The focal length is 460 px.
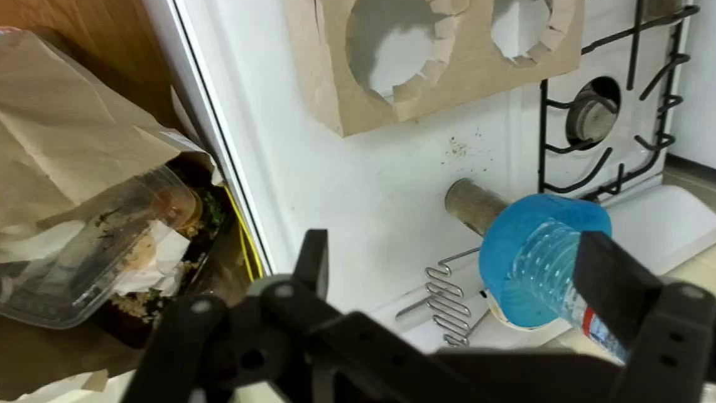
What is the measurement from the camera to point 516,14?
0.408 m

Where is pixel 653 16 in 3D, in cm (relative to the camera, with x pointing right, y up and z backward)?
(34.4, 21.6, -53.2)

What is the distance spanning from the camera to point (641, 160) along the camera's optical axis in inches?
25.55

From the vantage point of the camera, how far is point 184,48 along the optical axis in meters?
0.335

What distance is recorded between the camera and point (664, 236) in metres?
0.615

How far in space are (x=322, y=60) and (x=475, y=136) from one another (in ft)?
0.702

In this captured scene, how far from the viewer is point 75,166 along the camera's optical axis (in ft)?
1.442

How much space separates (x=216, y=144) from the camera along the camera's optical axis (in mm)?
410

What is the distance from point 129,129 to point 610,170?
0.611m

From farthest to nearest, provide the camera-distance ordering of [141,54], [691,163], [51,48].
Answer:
[141,54]
[691,163]
[51,48]

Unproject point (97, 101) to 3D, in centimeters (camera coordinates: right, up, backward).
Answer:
(-30.6, 11.8, -54.5)

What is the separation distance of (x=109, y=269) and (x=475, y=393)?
0.599 metres

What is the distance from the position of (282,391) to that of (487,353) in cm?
5.1

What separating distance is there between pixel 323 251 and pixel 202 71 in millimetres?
240

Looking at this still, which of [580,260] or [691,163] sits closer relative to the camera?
[580,260]

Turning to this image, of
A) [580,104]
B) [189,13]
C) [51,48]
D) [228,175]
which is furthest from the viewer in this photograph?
[51,48]

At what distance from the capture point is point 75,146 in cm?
46.0

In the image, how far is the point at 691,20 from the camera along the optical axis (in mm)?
599

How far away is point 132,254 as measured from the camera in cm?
57.9

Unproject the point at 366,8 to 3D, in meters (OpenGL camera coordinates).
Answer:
(0.006, 0.148, -0.353)

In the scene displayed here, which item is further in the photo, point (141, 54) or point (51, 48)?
point (141, 54)

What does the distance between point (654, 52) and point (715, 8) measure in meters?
0.093

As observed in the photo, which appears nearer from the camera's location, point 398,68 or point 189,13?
point 189,13
